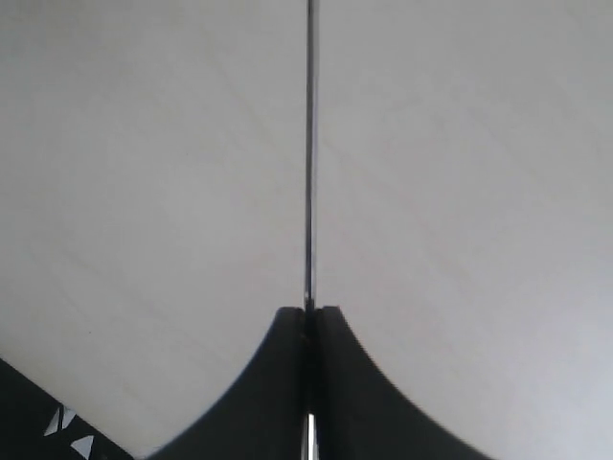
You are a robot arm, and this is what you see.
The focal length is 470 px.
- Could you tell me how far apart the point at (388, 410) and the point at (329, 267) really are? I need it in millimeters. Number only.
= 171
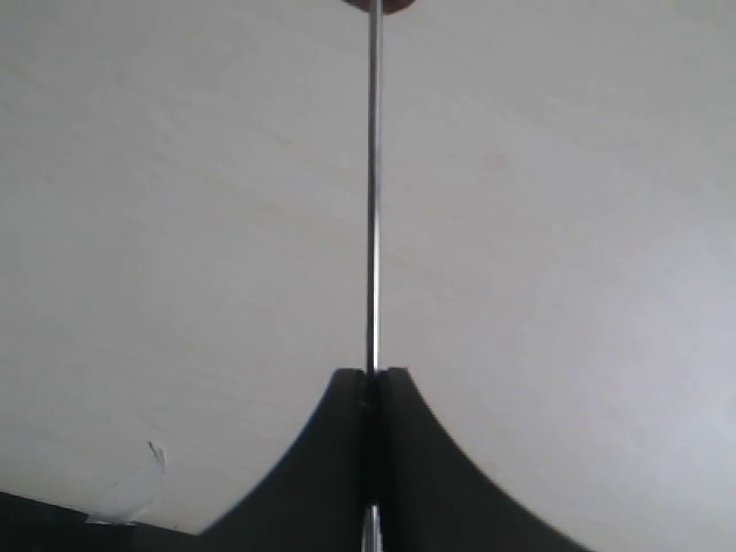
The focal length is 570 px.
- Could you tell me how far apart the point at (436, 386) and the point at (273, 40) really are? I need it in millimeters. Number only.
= 199
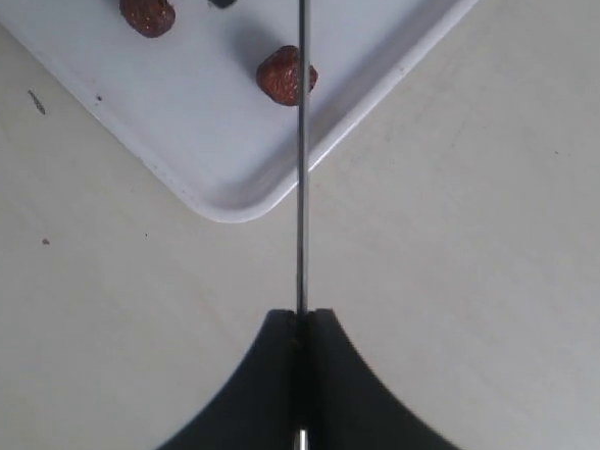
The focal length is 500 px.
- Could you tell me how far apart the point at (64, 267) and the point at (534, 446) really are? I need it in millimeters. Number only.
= 252
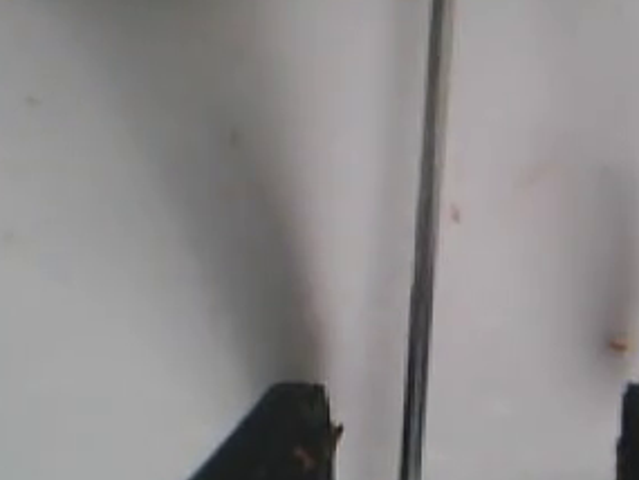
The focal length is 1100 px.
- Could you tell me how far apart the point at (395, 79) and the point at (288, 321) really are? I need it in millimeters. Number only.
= 31
